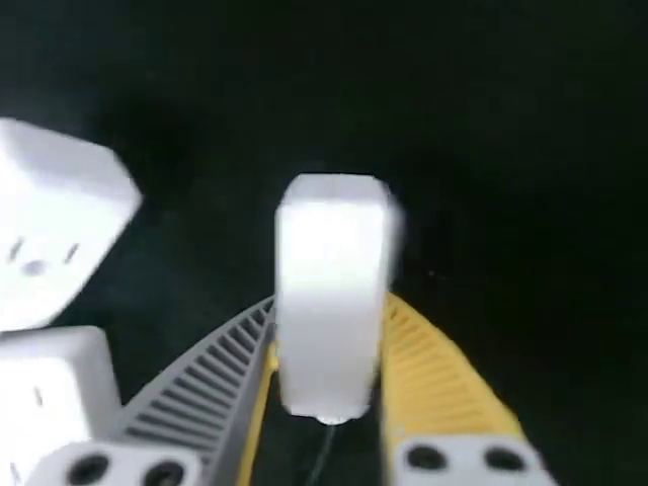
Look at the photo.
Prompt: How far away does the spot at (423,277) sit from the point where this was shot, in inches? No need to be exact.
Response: Maybe 5 inches.

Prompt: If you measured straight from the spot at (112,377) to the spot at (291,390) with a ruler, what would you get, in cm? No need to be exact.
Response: About 7 centimetres.

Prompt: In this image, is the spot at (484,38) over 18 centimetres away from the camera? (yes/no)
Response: no

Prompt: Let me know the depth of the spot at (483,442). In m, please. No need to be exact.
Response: 0.08 metres.

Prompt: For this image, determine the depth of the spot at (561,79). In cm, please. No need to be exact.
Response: I'd estimate 11 centimetres.

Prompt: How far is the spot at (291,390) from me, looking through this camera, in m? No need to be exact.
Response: Looks like 0.12 metres.

